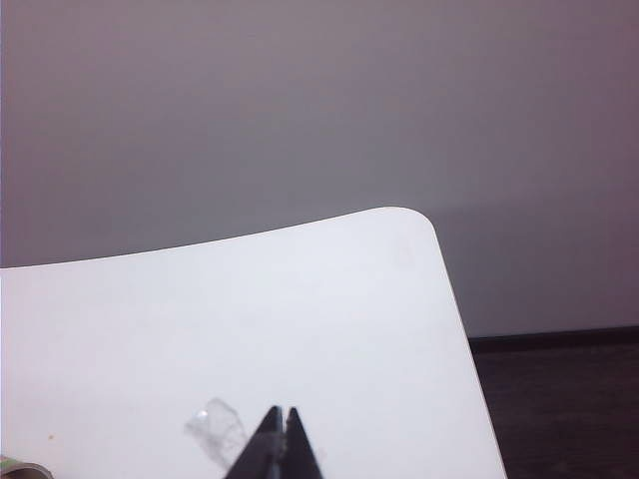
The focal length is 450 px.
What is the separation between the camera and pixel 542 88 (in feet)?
2.35

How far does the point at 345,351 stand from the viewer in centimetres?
35.1

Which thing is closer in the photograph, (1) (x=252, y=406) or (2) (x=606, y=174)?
(1) (x=252, y=406)

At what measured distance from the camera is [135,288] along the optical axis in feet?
1.48

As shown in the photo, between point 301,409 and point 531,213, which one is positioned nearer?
point 301,409

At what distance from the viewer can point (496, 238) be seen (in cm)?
91.7

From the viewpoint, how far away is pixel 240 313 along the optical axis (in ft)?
1.32

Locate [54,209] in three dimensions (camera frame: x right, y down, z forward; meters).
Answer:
(-0.518, -0.056, 0.873)

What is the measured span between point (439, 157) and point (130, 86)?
1.704 feet

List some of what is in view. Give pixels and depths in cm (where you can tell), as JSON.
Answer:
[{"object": "desk", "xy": [250, 319], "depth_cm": 39.5}, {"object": "tub", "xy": [18, 466]}]

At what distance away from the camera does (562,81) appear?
70.8cm

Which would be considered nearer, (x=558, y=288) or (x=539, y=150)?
(x=539, y=150)

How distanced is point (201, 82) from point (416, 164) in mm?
383

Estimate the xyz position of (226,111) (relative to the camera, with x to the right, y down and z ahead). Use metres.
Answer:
(-0.160, -0.205, 0.736)

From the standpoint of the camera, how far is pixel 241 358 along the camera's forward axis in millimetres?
362

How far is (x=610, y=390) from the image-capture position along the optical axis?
1120mm

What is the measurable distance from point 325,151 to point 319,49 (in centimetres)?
16.8

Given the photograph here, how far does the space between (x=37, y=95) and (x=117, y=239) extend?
11.90 inches
